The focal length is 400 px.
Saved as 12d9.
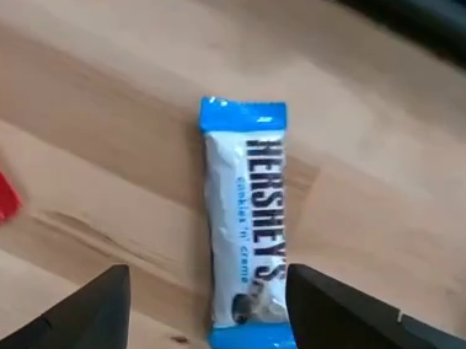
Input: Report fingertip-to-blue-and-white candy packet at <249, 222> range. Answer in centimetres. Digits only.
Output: 4.2
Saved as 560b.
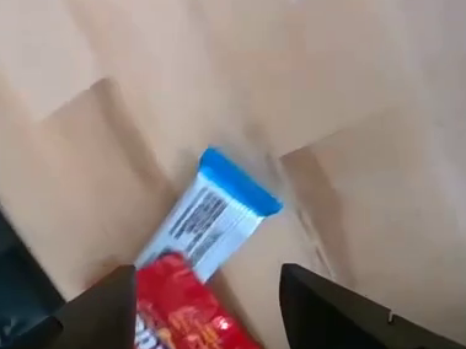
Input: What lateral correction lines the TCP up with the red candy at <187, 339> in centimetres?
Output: left 0.6
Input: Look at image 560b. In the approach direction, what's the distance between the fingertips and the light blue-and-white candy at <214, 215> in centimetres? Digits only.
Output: 4.9
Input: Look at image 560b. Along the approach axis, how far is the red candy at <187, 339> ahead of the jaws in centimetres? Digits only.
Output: 5.8
